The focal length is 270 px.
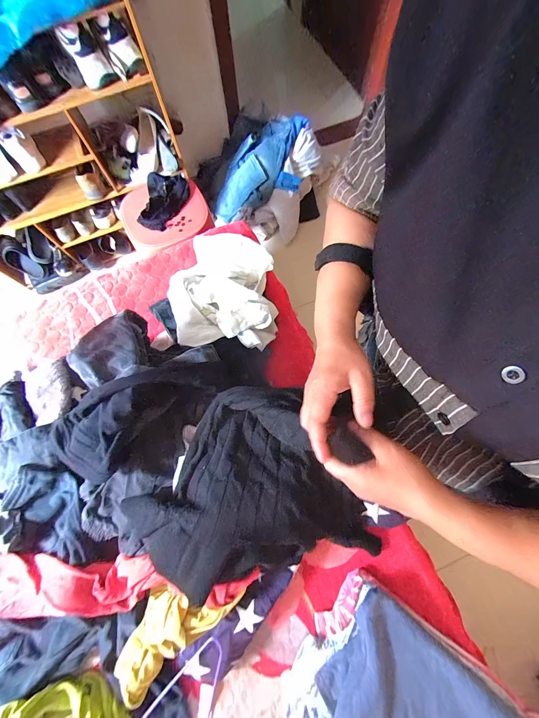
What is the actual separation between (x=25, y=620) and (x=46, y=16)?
52.72 inches

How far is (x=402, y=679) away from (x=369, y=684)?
0.100 metres

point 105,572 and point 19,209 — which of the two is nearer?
point 105,572

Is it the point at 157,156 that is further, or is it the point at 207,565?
the point at 157,156

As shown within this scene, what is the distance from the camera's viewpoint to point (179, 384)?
1.798 ft

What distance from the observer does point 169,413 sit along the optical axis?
57.3cm

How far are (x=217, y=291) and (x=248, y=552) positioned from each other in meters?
0.595

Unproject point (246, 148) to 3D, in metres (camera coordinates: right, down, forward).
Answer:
(-0.115, -1.037, 1.317)

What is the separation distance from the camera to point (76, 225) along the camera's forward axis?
116.7 centimetres

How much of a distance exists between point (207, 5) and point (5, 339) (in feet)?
5.010

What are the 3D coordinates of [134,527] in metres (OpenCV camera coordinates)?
(-0.273, 0.341, 0.541)

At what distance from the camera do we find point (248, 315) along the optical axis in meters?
0.685

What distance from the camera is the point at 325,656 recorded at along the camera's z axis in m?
0.553

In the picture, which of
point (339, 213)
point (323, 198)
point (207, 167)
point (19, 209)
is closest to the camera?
point (339, 213)

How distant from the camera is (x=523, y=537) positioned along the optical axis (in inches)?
8.37

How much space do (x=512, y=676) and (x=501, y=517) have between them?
1.248 m

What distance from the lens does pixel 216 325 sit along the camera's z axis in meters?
0.718

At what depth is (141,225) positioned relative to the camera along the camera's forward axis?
891mm

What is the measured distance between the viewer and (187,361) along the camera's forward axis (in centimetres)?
57.3

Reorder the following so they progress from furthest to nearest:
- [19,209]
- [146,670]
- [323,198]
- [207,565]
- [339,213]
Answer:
[323,198] > [19,209] > [146,670] > [207,565] > [339,213]

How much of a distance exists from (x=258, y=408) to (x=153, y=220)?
78.0 cm

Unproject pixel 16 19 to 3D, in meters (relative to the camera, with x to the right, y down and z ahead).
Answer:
(-0.576, -0.772, 0.610)

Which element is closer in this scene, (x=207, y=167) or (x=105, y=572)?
(x=105, y=572)
